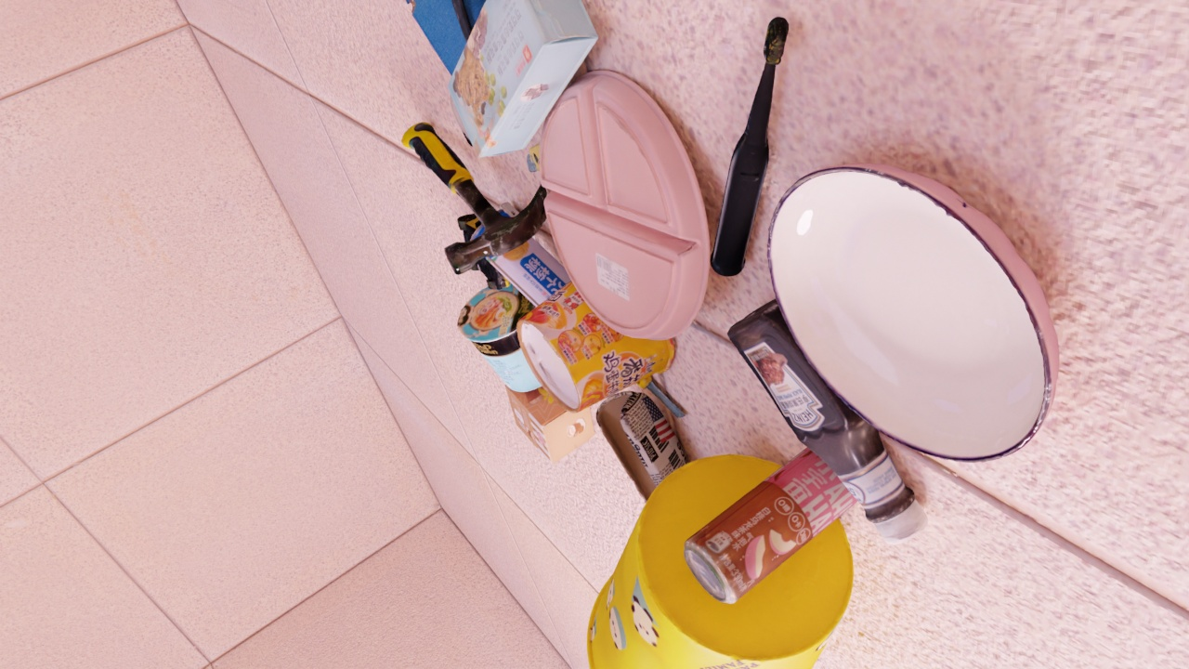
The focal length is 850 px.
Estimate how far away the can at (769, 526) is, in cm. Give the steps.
Edges: (698, 582), (834, 472)
Physical size ≈ 13.6 cm
Apparent size = √((834 - 698)² + (582 - 472)²) = 175 px
Distance from the camera = focal length · physical size / apparent size = 850 · 13.6 / 175 = 66.1 cm
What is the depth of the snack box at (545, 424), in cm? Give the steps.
Edges: (516, 424), (594, 425)
Physical size ≈ 10.8 cm
Apparent size = √((594 - 516)² + (425 - 424)²) = 78 px
Distance from the camera = focal length · physical size / apparent size = 850 · 10.8 / 78 = 117.7 cm
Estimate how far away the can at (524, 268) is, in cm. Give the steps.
Edges: (488, 260), (569, 281)
Physical size ≈ 9.3 cm
Apparent size = √((569 - 488)² + (281 - 260)²) = 84 px
Distance from the camera = focal length · physical size / apparent size = 850 · 9.3 / 84 = 94.1 cm
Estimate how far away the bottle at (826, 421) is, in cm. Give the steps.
Edges: (744, 318), (916, 533)
Physical size ≈ 20.1 cm
Apparent size = √((916 - 744)² + (533 - 318)²) = 275 px
Distance from the camera = focal length · physical size / apparent size = 850 · 20.1 / 275 = 62.1 cm
